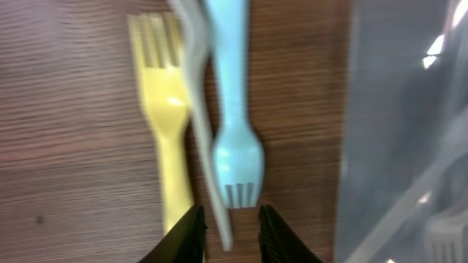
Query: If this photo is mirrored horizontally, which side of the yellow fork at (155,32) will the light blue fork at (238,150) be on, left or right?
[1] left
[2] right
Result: 1
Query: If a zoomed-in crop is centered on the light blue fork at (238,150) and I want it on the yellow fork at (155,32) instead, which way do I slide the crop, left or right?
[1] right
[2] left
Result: 2
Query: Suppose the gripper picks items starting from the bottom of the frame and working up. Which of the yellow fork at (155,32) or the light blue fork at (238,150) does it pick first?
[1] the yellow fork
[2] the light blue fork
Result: 2
